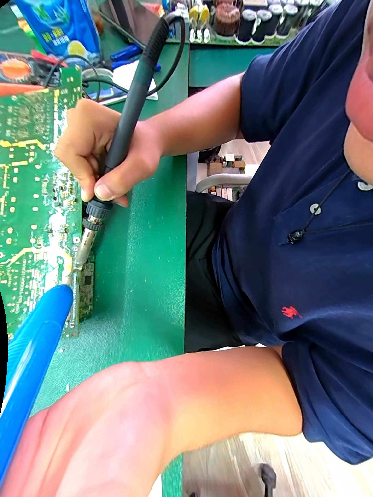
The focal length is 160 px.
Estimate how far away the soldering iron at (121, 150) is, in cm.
15.3
